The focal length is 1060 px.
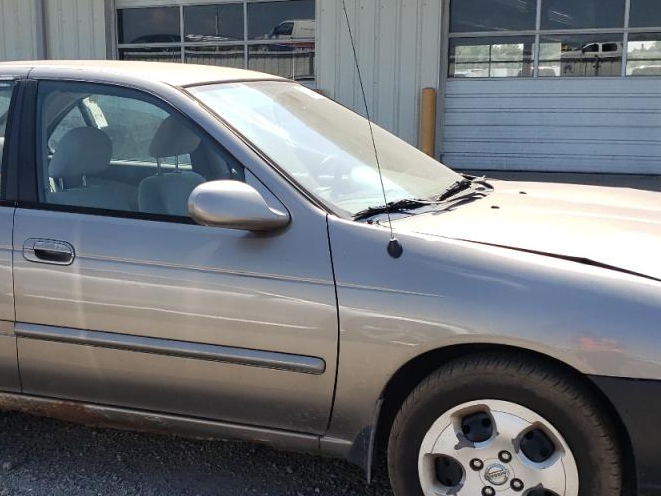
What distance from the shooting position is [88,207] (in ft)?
13.1

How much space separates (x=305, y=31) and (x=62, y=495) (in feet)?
37.9

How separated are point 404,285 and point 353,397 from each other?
43 cm

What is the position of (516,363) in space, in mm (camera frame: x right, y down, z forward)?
(584, 365, 3358)

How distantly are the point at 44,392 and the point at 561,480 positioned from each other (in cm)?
199

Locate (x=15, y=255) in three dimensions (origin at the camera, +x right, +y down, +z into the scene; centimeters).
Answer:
(-120, 3, 399)

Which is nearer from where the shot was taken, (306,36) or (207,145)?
(207,145)

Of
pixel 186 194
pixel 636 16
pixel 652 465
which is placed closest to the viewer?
pixel 652 465

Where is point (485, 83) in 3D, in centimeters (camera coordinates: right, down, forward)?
(200, -212, 1408)

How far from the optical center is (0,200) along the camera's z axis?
4101 mm

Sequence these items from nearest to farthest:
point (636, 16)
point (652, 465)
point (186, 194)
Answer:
point (652, 465) < point (186, 194) < point (636, 16)

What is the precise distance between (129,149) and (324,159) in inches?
29.4

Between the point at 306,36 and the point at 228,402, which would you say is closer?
the point at 228,402

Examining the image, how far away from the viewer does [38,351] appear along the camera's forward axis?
158 inches

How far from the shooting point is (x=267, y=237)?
3.66 metres

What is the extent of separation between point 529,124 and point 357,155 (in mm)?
10041

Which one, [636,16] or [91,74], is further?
[636,16]

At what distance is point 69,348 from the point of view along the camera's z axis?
12.9 feet

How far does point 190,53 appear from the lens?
15.8 meters

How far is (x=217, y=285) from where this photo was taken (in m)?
3.69

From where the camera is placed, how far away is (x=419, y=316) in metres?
3.43

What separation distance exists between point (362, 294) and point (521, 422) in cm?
65

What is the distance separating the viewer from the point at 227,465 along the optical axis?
4.40m
